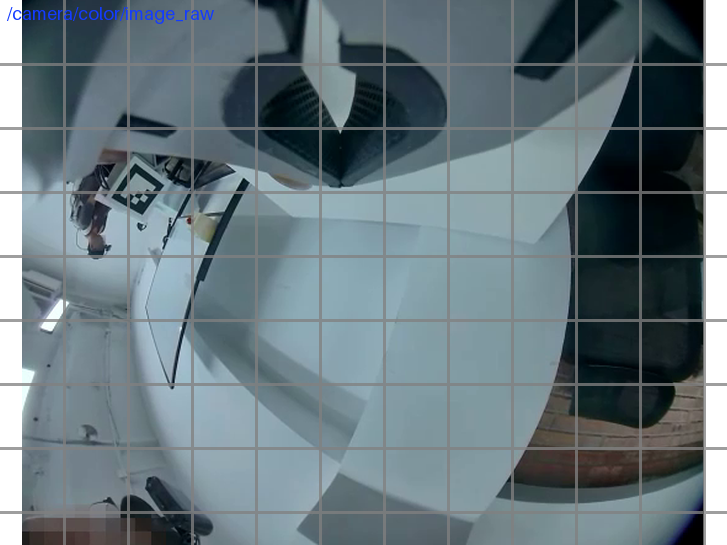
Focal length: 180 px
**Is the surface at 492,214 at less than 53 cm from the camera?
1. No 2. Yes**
2. Yes

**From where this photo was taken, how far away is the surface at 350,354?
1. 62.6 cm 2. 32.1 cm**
1. 62.6 cm

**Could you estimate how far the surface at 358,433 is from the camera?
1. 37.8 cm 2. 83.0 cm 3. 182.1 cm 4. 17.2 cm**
1. 37.8 cm

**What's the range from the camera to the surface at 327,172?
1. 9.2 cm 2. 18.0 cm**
1. 9.2 cm

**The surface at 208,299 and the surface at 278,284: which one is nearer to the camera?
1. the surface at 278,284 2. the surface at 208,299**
1. the surface at 278,284

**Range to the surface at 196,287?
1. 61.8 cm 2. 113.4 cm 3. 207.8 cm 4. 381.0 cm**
1. 61.8 cm

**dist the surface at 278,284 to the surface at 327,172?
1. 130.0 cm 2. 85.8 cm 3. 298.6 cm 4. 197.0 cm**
2. 85.8 cm

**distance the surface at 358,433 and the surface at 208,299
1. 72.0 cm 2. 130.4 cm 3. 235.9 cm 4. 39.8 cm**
2. 130.4 cm

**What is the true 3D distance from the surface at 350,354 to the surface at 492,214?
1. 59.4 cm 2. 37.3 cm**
1. 59.4 cm

